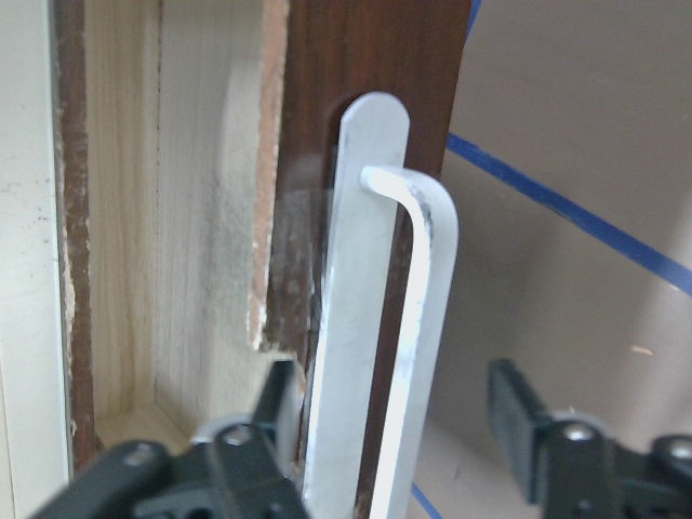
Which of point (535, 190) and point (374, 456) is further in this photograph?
point (535, 190)

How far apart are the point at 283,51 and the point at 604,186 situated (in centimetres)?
18.8

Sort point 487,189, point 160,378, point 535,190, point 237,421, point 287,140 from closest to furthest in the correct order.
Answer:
point 237,421, point 287,140, point 535,190, point 487,189, point 160,378

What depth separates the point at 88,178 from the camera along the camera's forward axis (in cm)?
23.6

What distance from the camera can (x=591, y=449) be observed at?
10.0cm

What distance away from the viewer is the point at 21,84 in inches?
8.40

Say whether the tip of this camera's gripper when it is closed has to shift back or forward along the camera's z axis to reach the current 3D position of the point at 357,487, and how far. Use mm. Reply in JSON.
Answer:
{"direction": "forward", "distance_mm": 38}

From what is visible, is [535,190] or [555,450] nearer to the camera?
[555,450]

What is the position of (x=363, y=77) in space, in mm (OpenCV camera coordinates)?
(3, -53, 148)

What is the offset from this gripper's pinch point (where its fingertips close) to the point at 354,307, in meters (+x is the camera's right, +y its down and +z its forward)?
(-0.012, -0.022, 0.008)

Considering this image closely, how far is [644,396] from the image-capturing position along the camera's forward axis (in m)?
0.247

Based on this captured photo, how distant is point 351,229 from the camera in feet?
0.515

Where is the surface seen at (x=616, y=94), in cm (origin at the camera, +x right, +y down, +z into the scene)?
(12.5, -7.8, 24.1)

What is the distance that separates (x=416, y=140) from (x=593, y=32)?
0.142m

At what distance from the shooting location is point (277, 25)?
0.129 metres

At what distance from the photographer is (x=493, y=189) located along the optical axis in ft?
0.979

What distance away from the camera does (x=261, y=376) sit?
0.278 meters

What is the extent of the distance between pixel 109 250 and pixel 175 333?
7.3 cm

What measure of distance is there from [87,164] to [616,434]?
0.961 feet

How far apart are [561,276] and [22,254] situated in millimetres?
269

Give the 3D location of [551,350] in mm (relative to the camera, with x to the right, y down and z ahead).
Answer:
(110, 52, 282)

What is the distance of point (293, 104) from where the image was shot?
136 mm

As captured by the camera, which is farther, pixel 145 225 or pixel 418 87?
pixel 145 225

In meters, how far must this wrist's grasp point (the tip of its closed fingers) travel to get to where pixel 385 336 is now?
0.022

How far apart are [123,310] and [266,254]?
24.9 centimetres

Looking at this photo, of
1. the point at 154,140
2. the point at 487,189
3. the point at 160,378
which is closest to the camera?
the point at 487,189

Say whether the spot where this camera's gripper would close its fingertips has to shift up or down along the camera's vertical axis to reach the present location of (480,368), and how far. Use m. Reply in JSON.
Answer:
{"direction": "down", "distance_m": 0.031}
